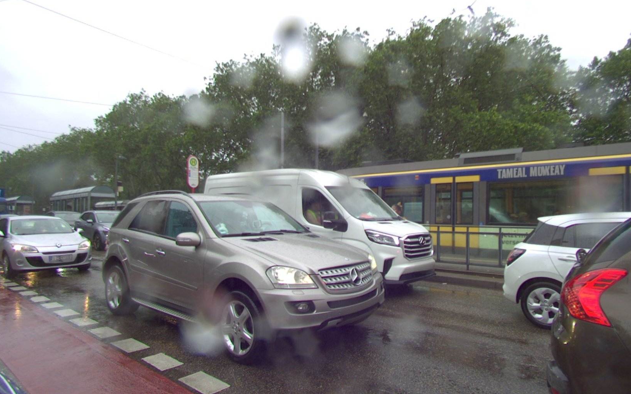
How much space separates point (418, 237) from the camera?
679 cm

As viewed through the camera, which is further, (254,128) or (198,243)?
(254,128)

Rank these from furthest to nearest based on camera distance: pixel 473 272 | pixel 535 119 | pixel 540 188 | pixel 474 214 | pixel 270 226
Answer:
pixel 535 119
pixel 474 214
pixel 540 188
pixel 473 272
pixel 270 226

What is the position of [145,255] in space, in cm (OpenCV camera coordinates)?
(-217, 73, 497)

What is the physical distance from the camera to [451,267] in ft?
29.6

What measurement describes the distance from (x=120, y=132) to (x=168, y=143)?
6892 mm

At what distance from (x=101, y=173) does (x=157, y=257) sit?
2783 inches

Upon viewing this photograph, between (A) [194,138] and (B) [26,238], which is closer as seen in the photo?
(B) [26,238]

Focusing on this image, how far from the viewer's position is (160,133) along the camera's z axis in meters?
53.3

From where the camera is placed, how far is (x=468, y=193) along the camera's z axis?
11473 millimetres

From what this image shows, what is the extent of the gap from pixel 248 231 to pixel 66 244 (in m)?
7.08

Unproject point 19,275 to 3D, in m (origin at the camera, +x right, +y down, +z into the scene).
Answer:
(-6.95, 1.80, 9.14)

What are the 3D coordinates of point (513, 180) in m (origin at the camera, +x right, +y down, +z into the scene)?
(5.53, -0.44, 10.71)

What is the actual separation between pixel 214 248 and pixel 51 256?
717cm

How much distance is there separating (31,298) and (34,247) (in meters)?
1.14

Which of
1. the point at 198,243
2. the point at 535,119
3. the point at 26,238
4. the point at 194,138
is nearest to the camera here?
the point at 198,243

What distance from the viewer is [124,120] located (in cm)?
6337

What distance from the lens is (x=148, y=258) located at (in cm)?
495

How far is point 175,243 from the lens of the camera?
4584 millimetres

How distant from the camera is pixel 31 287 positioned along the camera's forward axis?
8090 millimetres

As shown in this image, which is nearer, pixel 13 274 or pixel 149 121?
pixel 13 274

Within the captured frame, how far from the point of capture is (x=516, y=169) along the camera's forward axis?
35.1 feet

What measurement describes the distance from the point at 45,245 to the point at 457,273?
962cm
